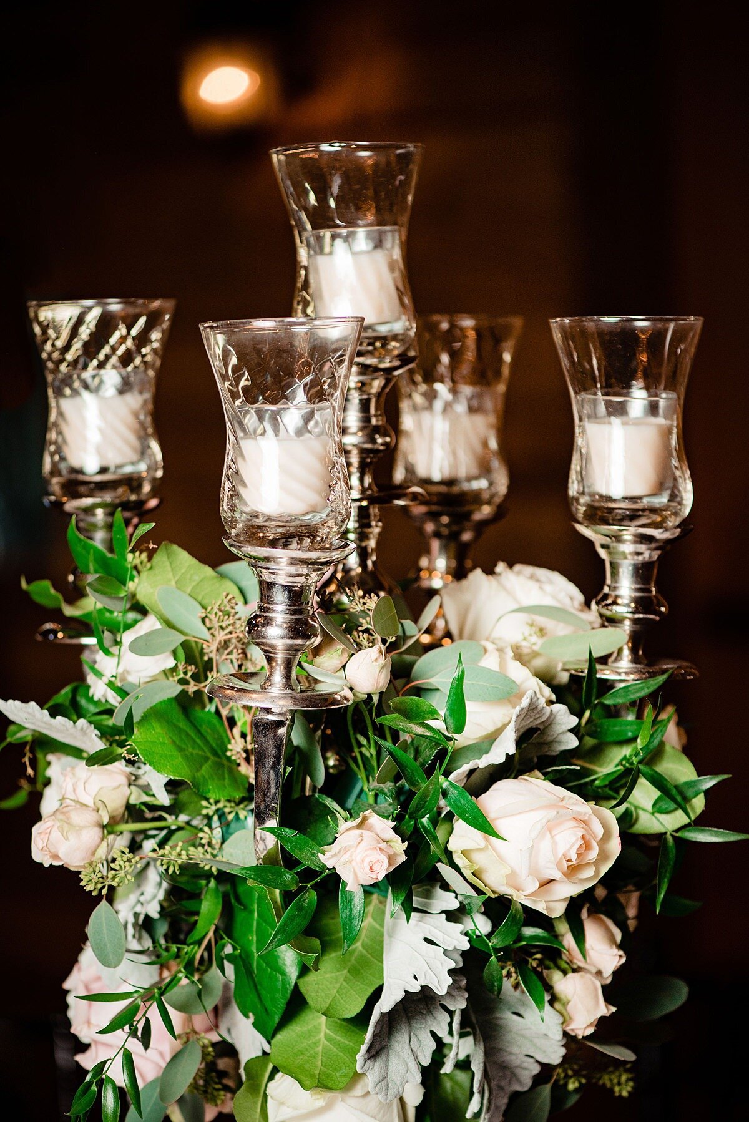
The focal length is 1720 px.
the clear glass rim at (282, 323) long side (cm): 7.5
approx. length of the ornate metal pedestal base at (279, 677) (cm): 14.7
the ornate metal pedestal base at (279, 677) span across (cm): 6.4
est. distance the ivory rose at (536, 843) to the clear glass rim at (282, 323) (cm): 26.7
